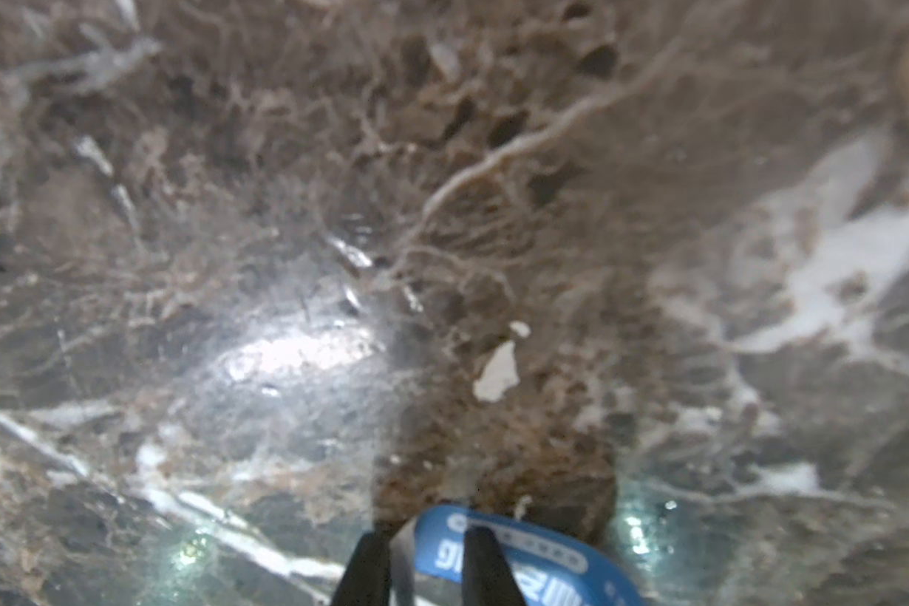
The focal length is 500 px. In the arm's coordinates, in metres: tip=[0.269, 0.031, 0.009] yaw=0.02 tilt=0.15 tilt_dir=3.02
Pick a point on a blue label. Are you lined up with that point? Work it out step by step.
Blue label: pixel (582, 596)
Spot straight below the gripper: (429, 548)
Error right in the image ≈ 0.029 m
Error up in the image ≈ -0.002 m
Image right, in the arm's axes = (cos(yaw), sin(yaw)) = (cos(0.02), sin(0.02)) = (1.000, 0.020)
Image up, in the arm's axes = (-sin(yaw), cos(yaw)) = (-0.020, 1.000)
Move = error right × image right + error up × image up = 0.029 × (1.000, 0.020) + (-0.002) × (-0.020, 1.000) = (0.029, -0.001) m
Target = tip + move = (0.269, 0.031) + (0.029, -0.001) = (0.298, 0.030) m
Distance to move = √(0.029² + (-0.001)²) = 0.029 m
Lined up (within 0.02 m)? 0.029 ≥ 0.02, so no
